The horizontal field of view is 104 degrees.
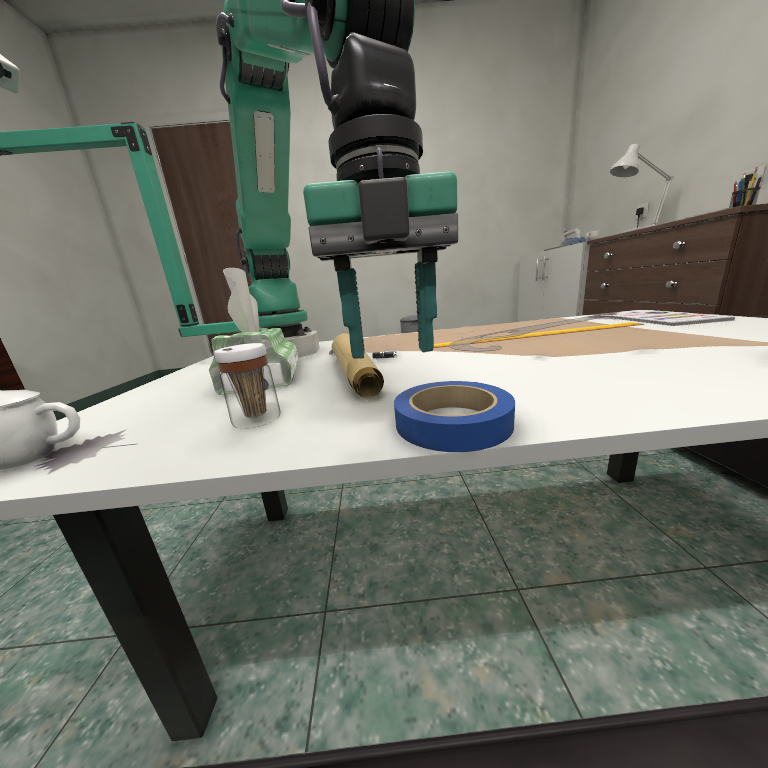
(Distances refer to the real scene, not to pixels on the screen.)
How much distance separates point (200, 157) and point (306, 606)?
3.18 meters

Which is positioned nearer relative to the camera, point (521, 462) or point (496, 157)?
point (521, 462)

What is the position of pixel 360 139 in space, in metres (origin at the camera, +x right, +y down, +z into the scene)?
(-0.016, -0.162, 0.197)

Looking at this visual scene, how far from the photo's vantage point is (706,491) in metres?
0.85

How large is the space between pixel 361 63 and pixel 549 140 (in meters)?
3.24

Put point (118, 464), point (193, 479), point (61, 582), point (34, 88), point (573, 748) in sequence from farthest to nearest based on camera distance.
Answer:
point (34, 88)
point (61, 582)
point (118, 464)
point (193, 479)
point (573, 748)

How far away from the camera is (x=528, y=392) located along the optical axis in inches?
13.79

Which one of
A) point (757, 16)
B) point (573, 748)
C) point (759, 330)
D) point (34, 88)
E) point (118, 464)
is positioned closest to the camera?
point (573, 748)

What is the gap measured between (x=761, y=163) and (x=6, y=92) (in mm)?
4178

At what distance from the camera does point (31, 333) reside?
6.086ft

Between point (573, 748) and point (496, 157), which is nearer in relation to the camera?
point (573, 748)

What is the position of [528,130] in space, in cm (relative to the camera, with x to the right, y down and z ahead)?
(119.0, -208.7, 244.5)

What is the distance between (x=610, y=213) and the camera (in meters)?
2.19

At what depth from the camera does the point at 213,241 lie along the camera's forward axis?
2.58m

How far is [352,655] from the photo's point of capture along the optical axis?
0.54 meters

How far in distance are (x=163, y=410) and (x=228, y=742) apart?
1.684ft

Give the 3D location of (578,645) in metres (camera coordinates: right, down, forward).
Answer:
(0.345, 0.463, 0.526)

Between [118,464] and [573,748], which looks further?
[118,464]

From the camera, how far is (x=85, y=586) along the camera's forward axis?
73.6 cm

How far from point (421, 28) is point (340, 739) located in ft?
12.03

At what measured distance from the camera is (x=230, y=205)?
2.50 metres

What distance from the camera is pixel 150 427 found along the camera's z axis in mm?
356

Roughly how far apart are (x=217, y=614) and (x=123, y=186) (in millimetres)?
3287
